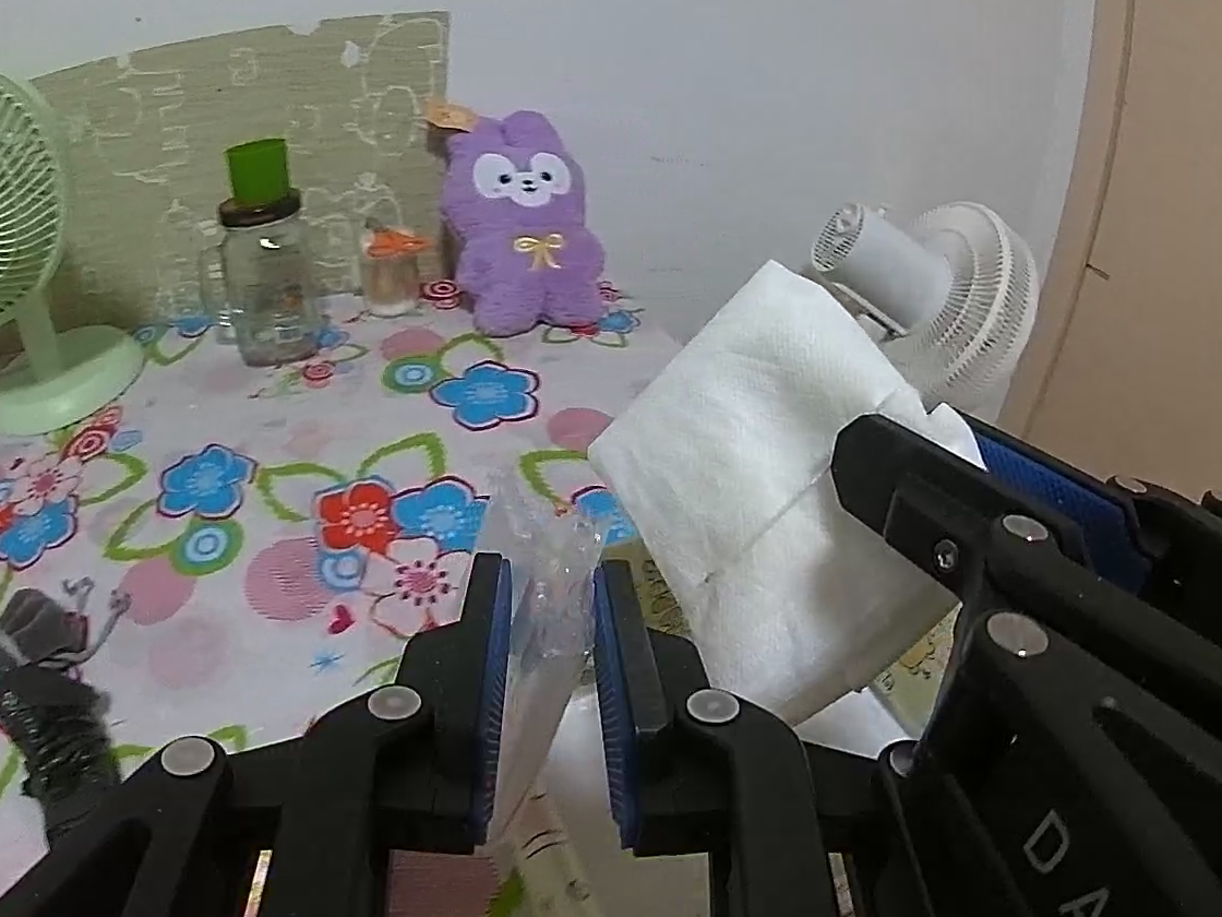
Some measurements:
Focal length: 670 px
### Suppose each object is pasted where the other one was. Is the green lid at pixel (254, 163) now to the left or right of the purple plush bunny at pixel (515, 188)?
Right.

### If the gripper were directly over the green lid at pixel (254, 163) but should be over the purple plush bunny at pixel (515, 188), which way should it shift to correct the error, right or left?
Right.

